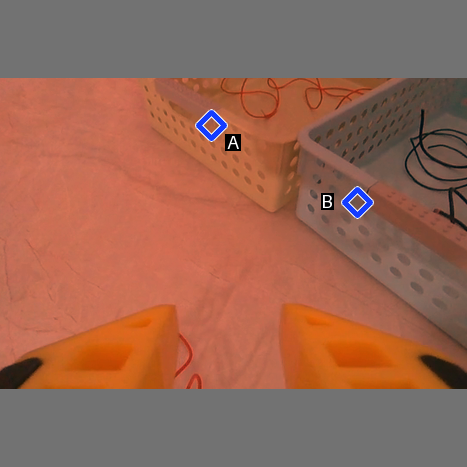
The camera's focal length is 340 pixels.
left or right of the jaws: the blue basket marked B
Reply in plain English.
It's right for the blue basket marked B.
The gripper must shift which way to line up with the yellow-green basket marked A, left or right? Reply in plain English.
Pretty sure it's left.
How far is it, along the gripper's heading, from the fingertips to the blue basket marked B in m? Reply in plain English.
0.122 m in the pointing direction.
